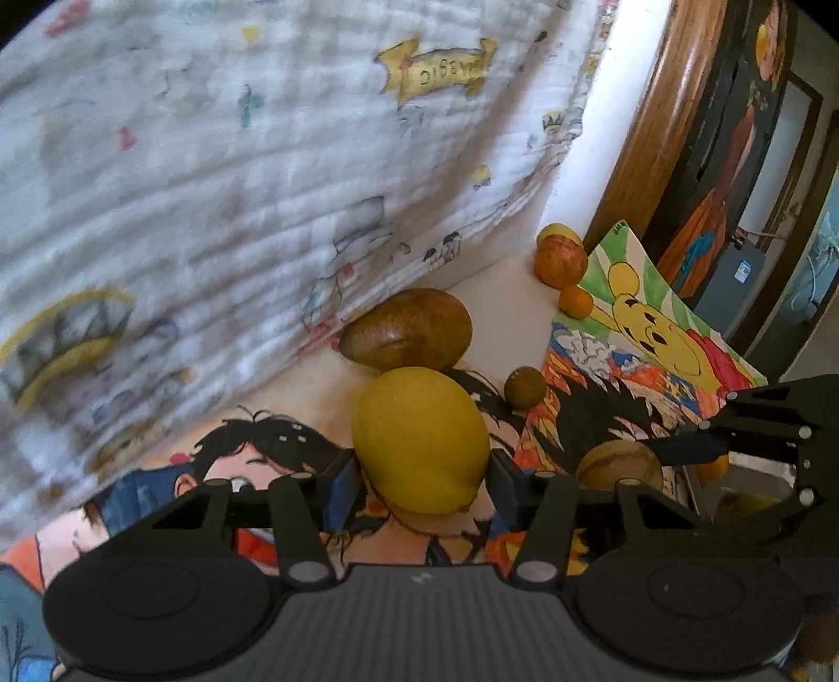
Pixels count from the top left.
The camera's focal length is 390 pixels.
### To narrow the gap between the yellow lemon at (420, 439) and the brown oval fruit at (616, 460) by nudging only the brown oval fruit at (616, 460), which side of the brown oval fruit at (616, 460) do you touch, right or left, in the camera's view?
right

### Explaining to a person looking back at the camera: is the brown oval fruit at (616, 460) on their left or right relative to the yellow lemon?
left

